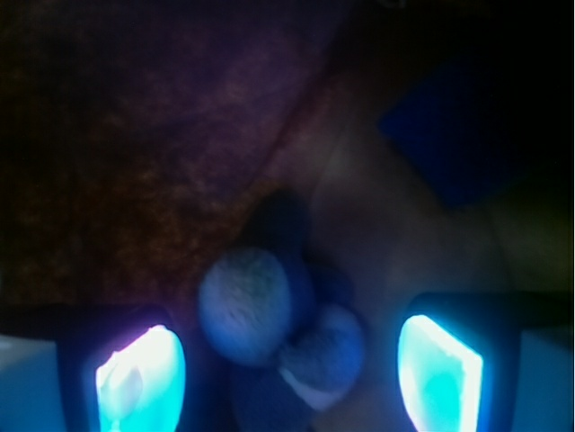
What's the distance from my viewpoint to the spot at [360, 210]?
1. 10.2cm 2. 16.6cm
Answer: 1. 10.2cm
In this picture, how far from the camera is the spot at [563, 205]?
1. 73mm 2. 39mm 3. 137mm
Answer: 1. 73mm
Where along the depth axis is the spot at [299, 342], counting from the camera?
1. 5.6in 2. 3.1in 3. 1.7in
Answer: 2. 3.1in
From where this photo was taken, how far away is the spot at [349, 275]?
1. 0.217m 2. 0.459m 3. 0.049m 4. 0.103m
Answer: 4. 0.103m
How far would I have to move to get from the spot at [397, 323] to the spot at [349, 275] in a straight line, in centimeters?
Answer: 2.1cm
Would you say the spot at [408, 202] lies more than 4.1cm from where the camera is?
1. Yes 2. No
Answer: 1. Yes
